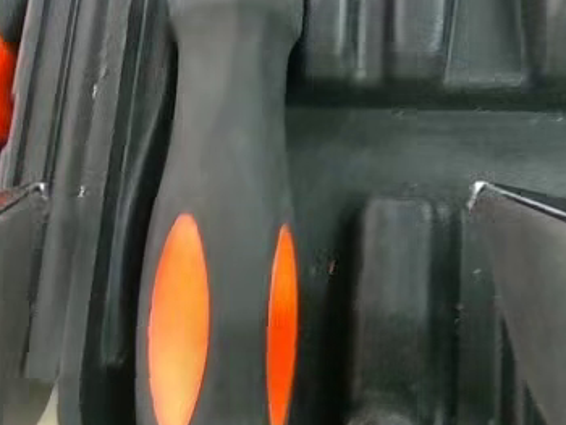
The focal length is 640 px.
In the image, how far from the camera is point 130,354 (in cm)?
10.6

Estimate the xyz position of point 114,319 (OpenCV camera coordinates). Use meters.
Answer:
(-0.028, 0.018, 0.105)

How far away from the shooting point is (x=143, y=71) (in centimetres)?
11.2

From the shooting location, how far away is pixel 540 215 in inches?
3.43

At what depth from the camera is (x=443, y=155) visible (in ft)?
0.389

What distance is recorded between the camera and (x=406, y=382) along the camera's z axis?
0.347ft

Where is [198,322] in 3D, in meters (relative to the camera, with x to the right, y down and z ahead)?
(-0.013, 0.016, 0.096)

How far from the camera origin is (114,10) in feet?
0.363

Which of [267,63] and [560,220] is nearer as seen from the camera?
[560,220]

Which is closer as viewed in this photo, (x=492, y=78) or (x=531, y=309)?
(x=531, y=309)

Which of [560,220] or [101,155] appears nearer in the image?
[560,220]

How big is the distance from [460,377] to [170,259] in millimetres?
50

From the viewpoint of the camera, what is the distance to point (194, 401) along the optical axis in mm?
94

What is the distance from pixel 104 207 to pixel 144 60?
28 mm

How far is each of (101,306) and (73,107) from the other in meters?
0.035

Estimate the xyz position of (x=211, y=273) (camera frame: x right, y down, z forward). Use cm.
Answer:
(-1.1, 1.0, 9.9)

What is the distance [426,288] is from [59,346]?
61 mm

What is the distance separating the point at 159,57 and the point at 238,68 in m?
0.016

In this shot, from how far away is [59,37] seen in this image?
111 millimetres

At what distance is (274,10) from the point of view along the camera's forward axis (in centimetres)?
11.2

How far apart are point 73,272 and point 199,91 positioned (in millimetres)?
37
